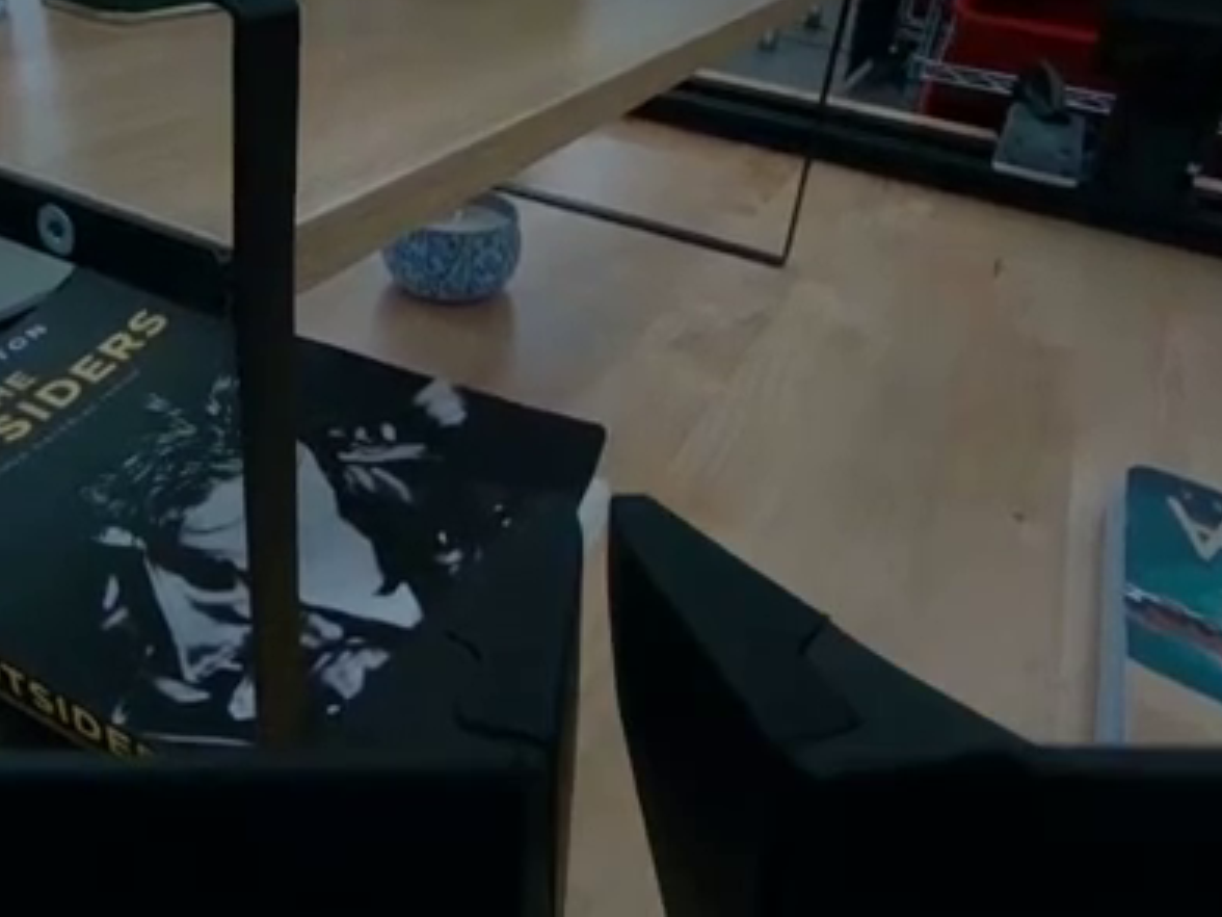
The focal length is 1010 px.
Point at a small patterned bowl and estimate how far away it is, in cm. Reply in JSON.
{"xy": [450, 263], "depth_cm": 44.2}
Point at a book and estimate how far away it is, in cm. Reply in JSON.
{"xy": [14, 509], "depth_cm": 27.2}
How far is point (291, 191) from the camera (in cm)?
12.5
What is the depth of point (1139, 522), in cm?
32.4
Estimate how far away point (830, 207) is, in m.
0.603
